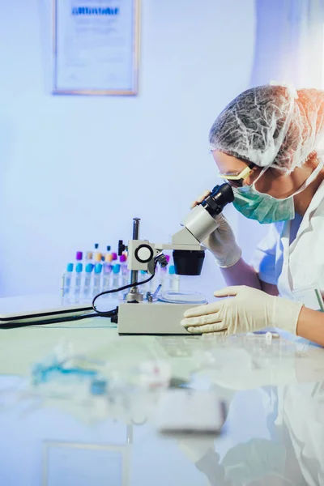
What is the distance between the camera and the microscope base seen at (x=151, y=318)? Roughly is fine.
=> 4 feet or so.
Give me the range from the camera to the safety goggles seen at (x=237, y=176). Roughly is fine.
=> I'd estimate 4 feet.
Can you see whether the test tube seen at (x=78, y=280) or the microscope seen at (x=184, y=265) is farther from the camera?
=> That would be the test tube.
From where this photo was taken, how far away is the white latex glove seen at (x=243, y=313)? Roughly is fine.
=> 4 feet.
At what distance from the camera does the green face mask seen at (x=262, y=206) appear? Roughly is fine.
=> The depth is 4 feet.
